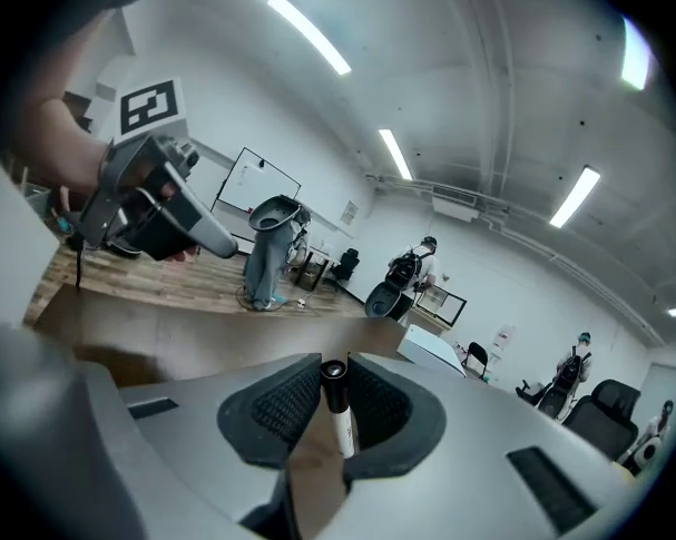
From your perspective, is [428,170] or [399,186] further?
[399,186]

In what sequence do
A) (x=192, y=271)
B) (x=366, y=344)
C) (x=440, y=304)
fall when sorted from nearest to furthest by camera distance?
(x=366, y=344), (x=192, y=271), (x=440, y=304)

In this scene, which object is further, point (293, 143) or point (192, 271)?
point (293, 143)

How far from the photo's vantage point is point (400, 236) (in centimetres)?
412.0

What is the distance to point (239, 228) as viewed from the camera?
276.2 cm

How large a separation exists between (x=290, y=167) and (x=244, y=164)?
0.874 m

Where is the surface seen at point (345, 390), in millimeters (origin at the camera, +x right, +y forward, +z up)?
(5, 100, -81)

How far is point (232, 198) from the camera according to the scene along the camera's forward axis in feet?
7.731

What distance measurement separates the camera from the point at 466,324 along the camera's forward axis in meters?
2.735

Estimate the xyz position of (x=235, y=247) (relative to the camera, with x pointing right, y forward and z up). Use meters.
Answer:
(-0.099, 0.148, 0.022)

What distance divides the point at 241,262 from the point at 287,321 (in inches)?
116.78

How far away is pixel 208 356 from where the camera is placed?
0.188 m

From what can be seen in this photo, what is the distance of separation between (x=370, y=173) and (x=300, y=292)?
342.6 centimetres

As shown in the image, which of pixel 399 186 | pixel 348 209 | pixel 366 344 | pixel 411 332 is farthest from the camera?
pixel 348 209

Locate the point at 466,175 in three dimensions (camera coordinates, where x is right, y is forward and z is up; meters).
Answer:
(2.512, 2.593, 1.858)

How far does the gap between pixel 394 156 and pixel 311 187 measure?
1.748 meters

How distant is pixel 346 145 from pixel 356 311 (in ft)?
12.131

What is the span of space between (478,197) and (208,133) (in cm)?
473.7

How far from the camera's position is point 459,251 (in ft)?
10.410

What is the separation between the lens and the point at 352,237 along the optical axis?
4.861 m

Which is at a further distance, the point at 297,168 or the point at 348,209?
the point at 348,209

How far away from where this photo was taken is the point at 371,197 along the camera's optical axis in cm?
463.2

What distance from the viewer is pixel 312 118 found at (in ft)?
8.524
